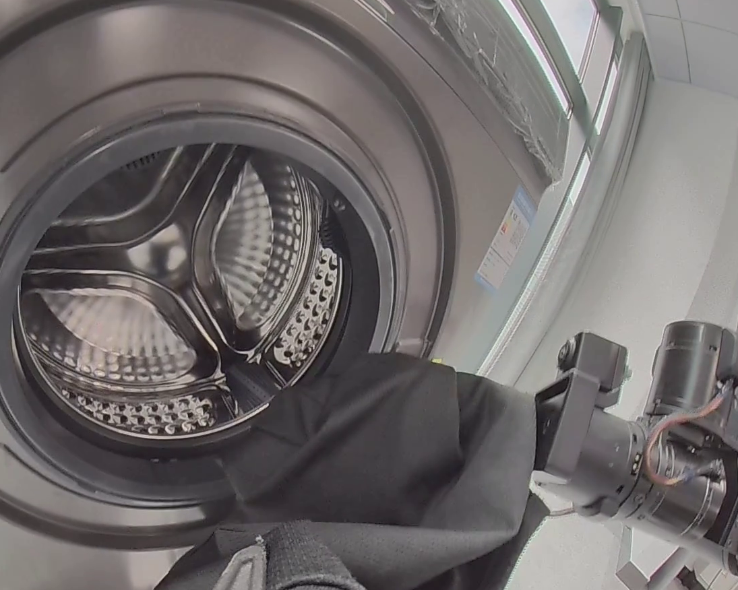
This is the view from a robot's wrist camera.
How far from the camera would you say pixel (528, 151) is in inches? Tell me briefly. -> Pixel (528, 151) sits 14.0 inches from the camera.
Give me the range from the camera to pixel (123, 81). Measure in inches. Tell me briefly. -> From the lens, pixel (123, 81) is about 5.5 inches away.
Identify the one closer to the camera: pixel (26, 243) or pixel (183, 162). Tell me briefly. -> Pixel (26, 243) and pixel (183, 162) differ in depth, and the closer of them is pixel (26, 243).
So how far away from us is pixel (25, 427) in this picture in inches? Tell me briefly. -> The range from the camera to pixel (25, 427) is 5.7 inches.
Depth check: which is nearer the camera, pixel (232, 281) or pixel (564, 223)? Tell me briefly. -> Measured from the camera, the closer of pixel (232, 281) and pixel (564, 223) is pixel (232, 281).
